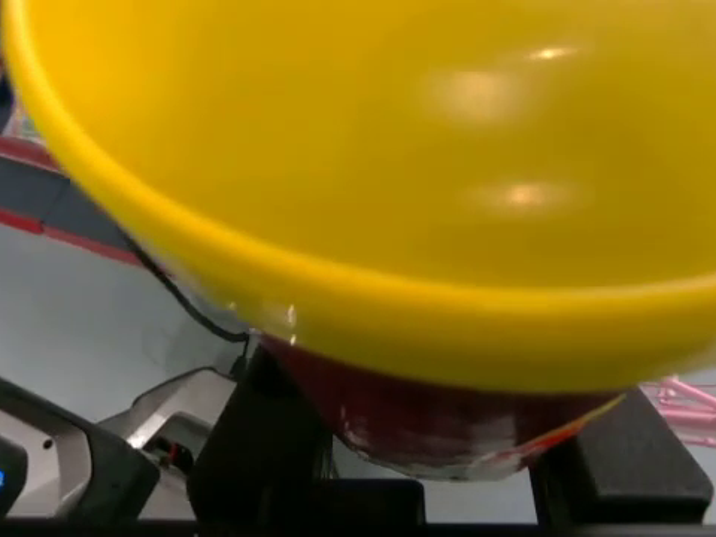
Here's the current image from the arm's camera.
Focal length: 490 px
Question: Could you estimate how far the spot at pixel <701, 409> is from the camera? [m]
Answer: ~0.416 m.

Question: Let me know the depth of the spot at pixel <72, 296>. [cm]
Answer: ~130.3 cm.

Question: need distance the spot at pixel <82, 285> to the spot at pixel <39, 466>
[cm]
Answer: ~103.5 cm.

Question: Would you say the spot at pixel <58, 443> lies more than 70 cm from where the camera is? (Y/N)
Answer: N.

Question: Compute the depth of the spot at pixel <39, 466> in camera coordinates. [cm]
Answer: ~39.0 cm.

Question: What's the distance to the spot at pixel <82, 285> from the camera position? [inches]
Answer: ~51.4 in.

